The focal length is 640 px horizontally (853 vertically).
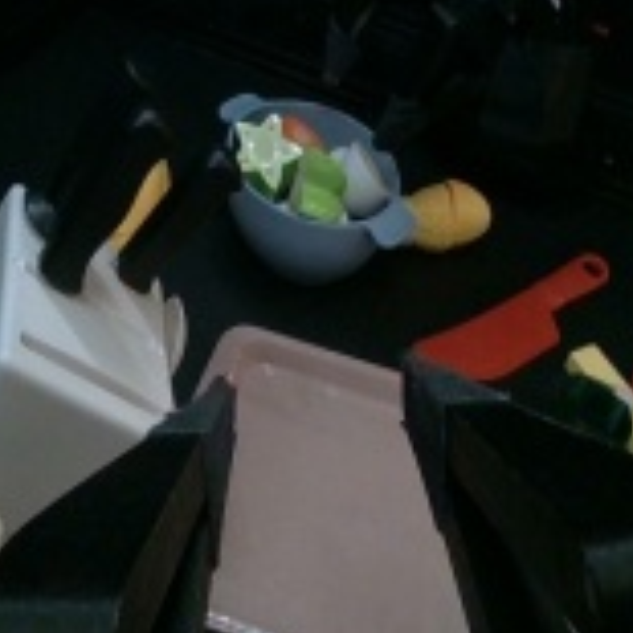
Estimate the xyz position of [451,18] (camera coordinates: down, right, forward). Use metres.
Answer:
(-0.143, 0.086, 0.404)

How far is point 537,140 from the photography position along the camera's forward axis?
24.31 inches

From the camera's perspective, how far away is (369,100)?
69.0cm

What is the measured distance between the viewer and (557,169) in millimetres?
656

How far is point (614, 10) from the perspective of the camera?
81.0 centimetres

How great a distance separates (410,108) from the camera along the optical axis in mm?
441

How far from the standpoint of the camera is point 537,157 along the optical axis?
2.081 ft

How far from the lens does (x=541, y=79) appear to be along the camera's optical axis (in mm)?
599

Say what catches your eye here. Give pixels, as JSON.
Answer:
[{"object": "pink cutting board", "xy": [336, 524]}, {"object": "white knife block", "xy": [22, 381]}, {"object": "red knife", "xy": [524, 320]}]

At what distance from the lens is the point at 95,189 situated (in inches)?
9.61

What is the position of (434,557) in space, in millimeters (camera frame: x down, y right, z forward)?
(108, 70, 385)
